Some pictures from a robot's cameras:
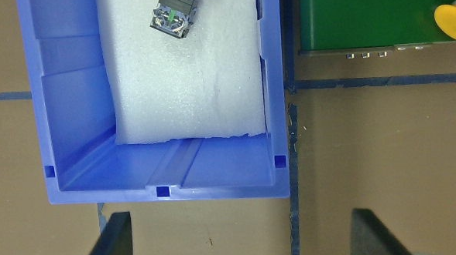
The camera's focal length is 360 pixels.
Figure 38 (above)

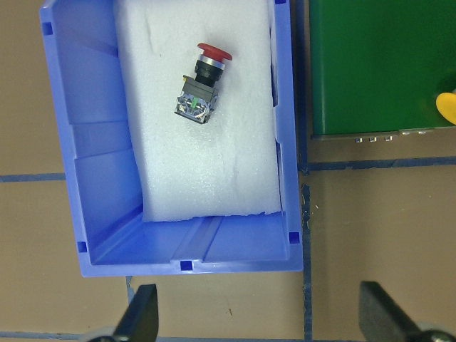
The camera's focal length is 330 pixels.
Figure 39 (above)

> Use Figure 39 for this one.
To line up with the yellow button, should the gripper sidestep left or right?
Right
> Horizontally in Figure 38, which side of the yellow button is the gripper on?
Left
